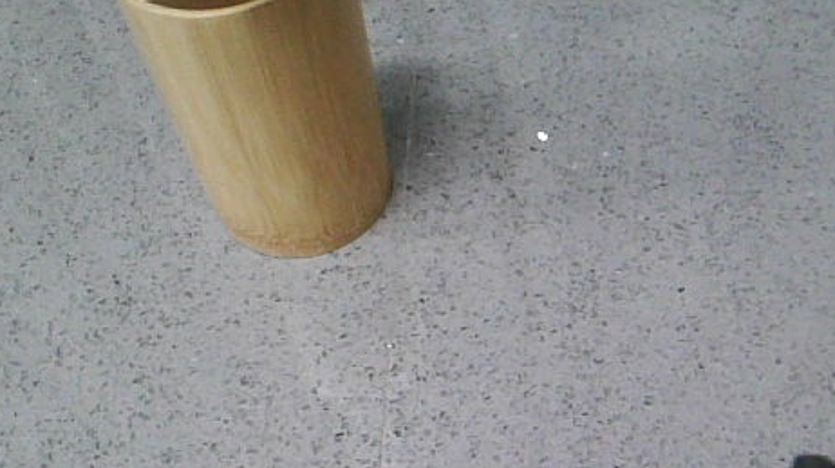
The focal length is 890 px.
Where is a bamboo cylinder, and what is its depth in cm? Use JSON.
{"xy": [264, 76], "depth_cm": 29.9}
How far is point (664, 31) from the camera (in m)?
0.464
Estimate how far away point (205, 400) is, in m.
0.347
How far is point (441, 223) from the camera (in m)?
0.394
